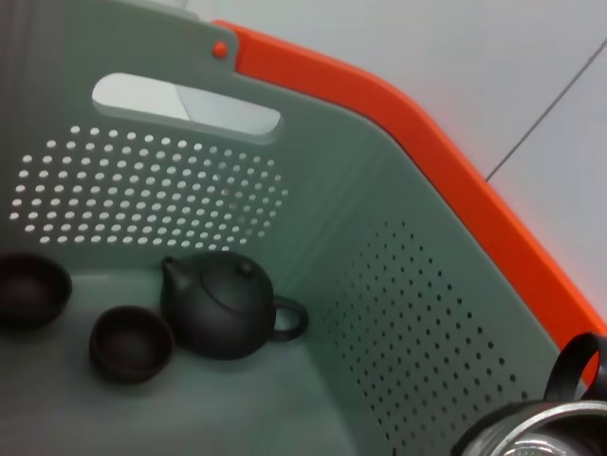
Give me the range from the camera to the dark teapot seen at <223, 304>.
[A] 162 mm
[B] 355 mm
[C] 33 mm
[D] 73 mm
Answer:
[B]
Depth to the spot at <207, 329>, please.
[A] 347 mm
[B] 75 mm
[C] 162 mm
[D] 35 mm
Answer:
[A]
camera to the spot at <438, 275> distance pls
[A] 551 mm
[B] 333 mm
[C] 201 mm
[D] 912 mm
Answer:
[B]
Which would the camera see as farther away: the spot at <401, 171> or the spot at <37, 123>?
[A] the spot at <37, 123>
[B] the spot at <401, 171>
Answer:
[B]
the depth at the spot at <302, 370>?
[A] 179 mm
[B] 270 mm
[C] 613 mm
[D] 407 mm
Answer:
[D]
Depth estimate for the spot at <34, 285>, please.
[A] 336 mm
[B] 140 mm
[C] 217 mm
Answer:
[A]
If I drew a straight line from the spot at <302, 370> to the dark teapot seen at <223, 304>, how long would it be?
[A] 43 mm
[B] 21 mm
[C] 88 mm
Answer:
[C]
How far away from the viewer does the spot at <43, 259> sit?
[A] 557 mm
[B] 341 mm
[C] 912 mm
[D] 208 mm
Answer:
[B]
